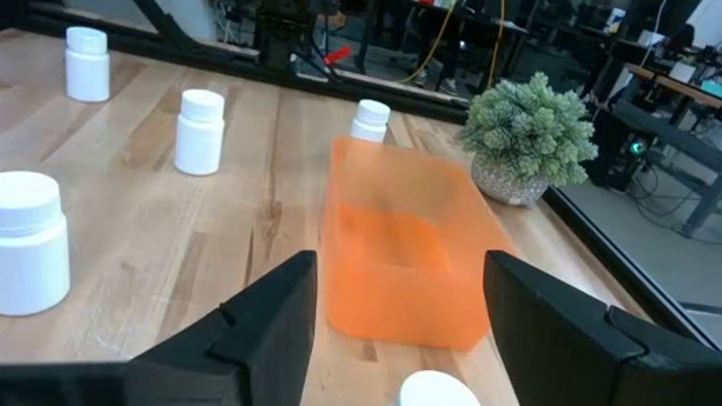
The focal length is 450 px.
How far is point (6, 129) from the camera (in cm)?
40.2
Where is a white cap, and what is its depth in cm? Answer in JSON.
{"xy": [87, 40], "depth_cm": 46.2}
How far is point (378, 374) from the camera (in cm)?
28.1
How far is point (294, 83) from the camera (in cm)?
71.3
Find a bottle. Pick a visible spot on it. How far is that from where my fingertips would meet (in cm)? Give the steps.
Where the fingertips would meet: pixel (411, 275), depth ≈ 10.9 cm
Bottle: pixel (20, 223), depth ≈ 22.5 cm
Ahead = object depth - fingertip depth = 22.5 - 10.9 = 11.6 cm
Right of the fingertips ≈ -18.7 cm
Down from the fingertips ≈ -0.6 cm
Distance = √(ahead² + right² + down²) = √(11.6² + (-18.7)² + (-0.6)²) = 22.0 cm
